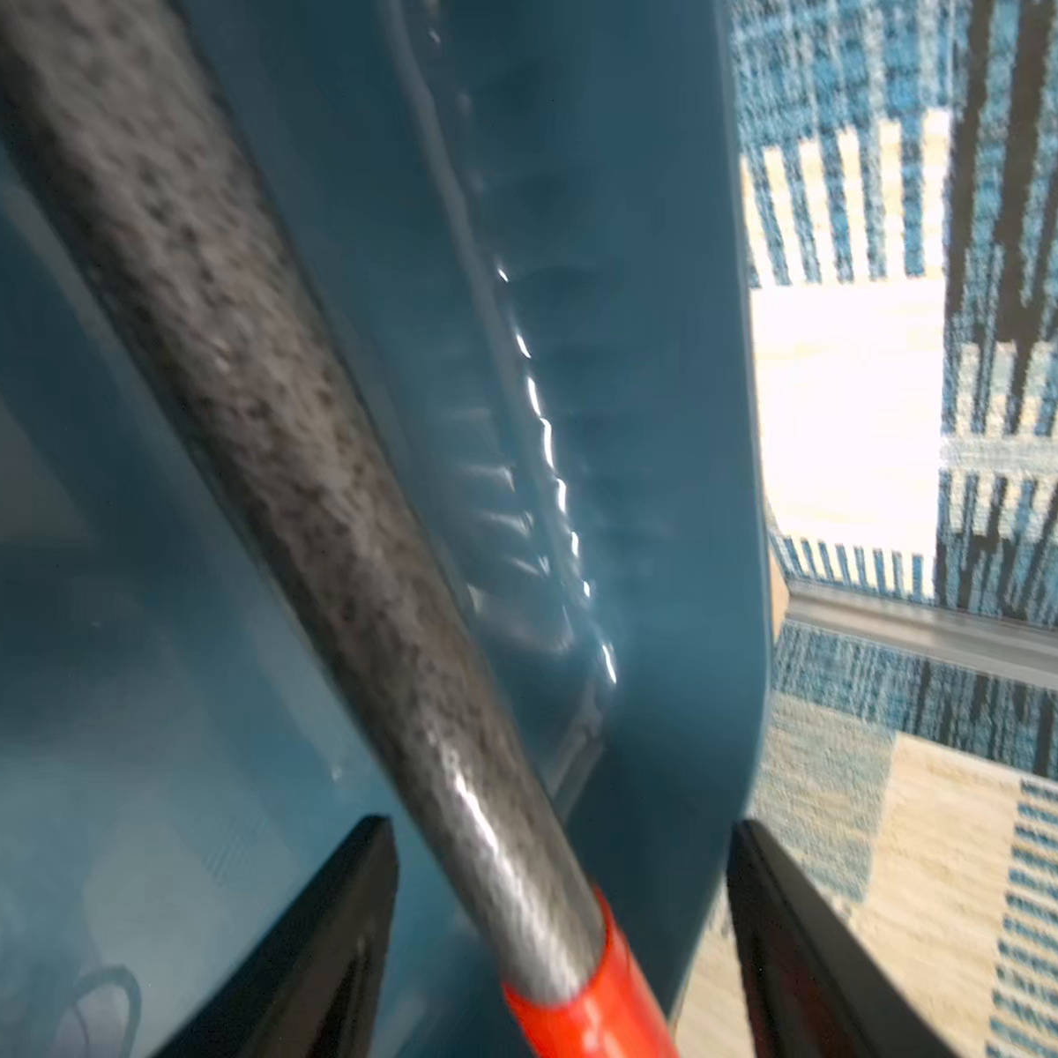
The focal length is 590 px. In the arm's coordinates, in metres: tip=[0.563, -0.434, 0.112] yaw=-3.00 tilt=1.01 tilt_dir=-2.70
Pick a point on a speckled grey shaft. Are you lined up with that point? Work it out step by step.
Speckled grey shaft: pixel (93, 82)
Where the gripper would land if it went straight down: (536, 831)
Offset right in the image ~ -0.042 m
Offset up in the image ~ 0.094 m
Image right, in the arm's axes = (cos(yaw), sin(yaw)) = (cos(-3.00), sin(-3.00)) = (-0.990, -0.141)
Image up, in the arm's axes = (-sin(yaw), cos(yaw)) = (0.141, -0.990)
Move = offset right * image right + offset up * image up = -0.042 * (-0.990, -0.141) + 0.094 * (0.141, -0.990) = (0.055, -0.087) m
Target = tip + move = (0.563, -0.434) + (0.055, -0.087) = (0.618, -0.521) m
Distance to move = sqrt(0.055**2 + (-0.087)**2) = 0.103 m
Lined up (within 0.02 m)? 0.103 >= 0.02, so no
